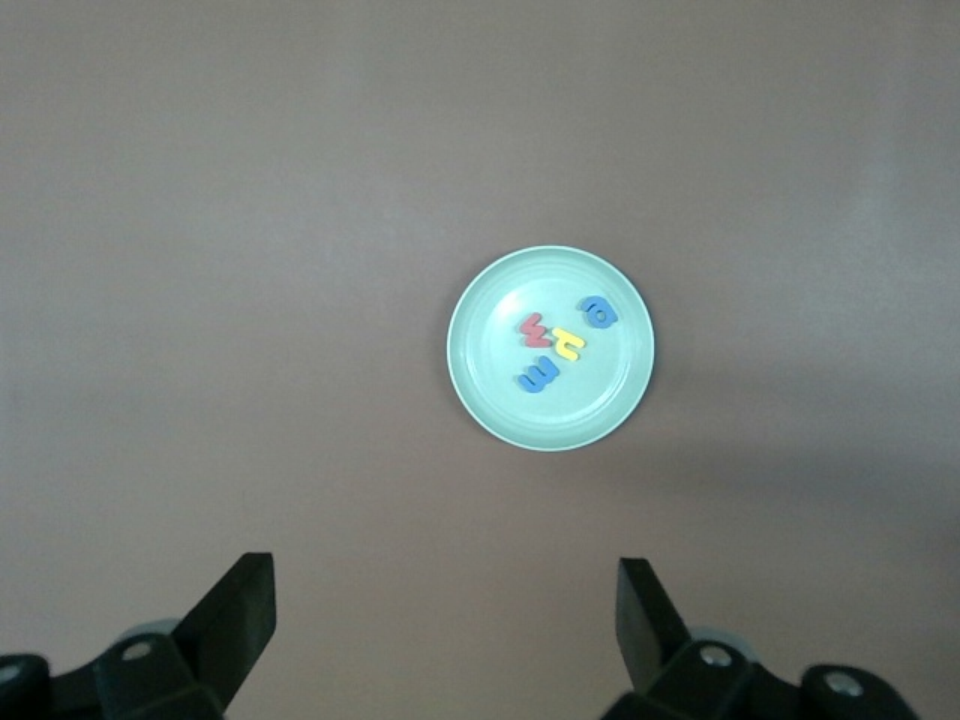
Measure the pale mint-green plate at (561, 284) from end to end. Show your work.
True size ≈ 19.9 cm
Edge pixels: (447, 348), (653, 348)
Size in pixels = 653 - 447 = 206 px
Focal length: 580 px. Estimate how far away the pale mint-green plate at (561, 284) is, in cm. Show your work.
Distance = focal length × true size / size in pixels = 580 × 19.9 / 206 = 56.0 cm
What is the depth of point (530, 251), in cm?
55.8
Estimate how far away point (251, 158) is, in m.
0.59
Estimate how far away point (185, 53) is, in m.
0.59
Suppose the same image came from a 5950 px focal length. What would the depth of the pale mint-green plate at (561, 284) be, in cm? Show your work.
Distance = focal length × true size / size in pixels = 5950 × 19.9 / 206 = 574.8 cm
